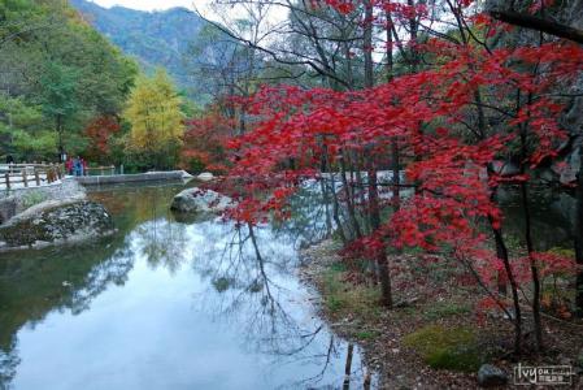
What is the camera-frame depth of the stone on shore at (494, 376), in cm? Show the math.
Opposite edges: (476, 375), (507, 375)
True size across the line of sight ≈ 35.7 cm
Size in the image = 507 - 476 = 31 px
Focal length ≈ 480 px
Distance from the camera = focal length * true size / size in the image = 480 * 35.7 / 31 = 552.8 cm
